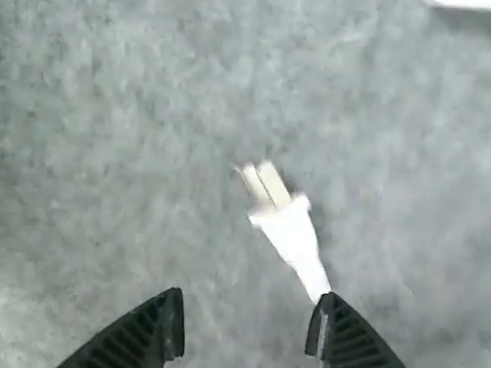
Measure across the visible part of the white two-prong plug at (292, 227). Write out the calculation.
Actual size ≈ 5.0 cm
Opposite edges: (244, 165), (324, 268)
Size in the image = √((324 − 244)² + (268 − 165)²) = 130 px
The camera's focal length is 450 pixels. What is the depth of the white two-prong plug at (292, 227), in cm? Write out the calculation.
Distance from the camera = focal length × actual size ÷ size in the image = 450 × 5.0 ÷ 130 = 17.3 cm
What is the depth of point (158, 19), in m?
0.147
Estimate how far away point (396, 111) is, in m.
0.144
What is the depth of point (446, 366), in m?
0.176
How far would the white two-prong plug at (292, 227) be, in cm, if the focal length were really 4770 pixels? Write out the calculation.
Distance from the camera = focal length × actual size ÷ size in the image = 4770 × 5.0 ÷ 130 = 183.5 cm
